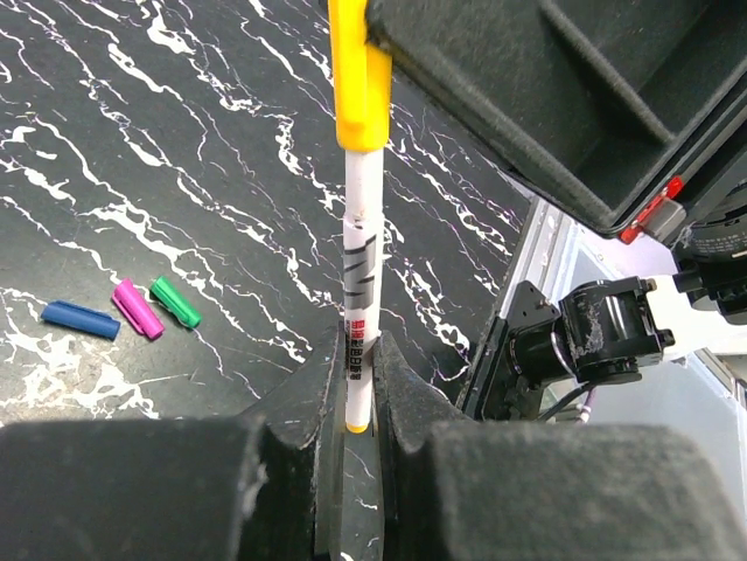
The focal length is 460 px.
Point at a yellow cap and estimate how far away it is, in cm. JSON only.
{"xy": [362, 69], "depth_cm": 8.0}
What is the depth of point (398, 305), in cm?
43.3
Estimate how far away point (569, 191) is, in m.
0.106
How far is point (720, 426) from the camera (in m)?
0.707
